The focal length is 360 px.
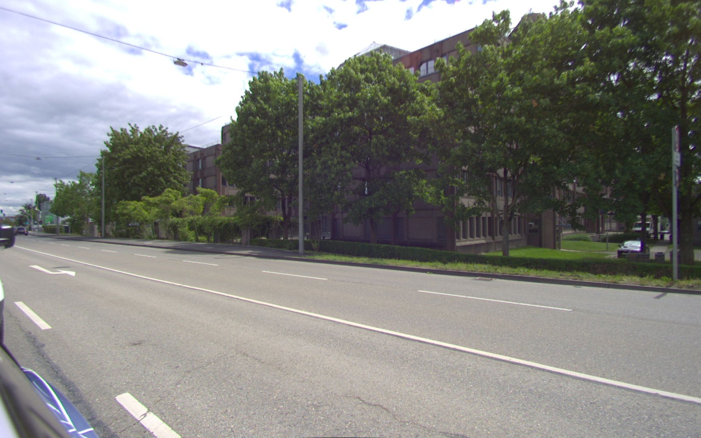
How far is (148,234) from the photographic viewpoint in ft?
125

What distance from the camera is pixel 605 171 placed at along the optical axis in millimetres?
14000

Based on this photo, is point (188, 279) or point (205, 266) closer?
point (188, 279)

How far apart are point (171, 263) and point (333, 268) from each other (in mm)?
7339

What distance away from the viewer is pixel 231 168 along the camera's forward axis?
80.9ft

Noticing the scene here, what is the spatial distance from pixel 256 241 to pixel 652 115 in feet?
81.0

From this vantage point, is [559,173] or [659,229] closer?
[559,173]

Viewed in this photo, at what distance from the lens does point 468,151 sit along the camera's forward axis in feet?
50.8

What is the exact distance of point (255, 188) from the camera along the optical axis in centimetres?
2328

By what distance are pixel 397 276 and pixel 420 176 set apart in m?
10.7

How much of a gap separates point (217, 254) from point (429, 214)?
16036 mm

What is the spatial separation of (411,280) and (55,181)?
79.0 metres

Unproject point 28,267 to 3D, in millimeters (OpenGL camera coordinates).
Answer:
(-12286, -1875, -14151)

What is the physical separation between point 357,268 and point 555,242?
32.3 m

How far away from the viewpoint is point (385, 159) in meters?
21.9

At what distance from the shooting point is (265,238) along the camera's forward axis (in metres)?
30.7

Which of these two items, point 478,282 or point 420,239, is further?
point 420,239

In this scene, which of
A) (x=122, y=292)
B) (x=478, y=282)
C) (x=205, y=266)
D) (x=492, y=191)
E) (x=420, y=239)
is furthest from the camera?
(x=420, y=239)

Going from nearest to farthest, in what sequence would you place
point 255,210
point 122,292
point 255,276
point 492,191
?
point 122,292 → point 255,276 → point 492,191 → point 255,210

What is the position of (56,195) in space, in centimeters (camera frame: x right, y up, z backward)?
(-4730, 360, -5972)

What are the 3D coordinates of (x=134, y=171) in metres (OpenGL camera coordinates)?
(-25.87, 5.55, -44.82)

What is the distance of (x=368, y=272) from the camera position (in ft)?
40.3

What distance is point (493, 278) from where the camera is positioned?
1046 cm
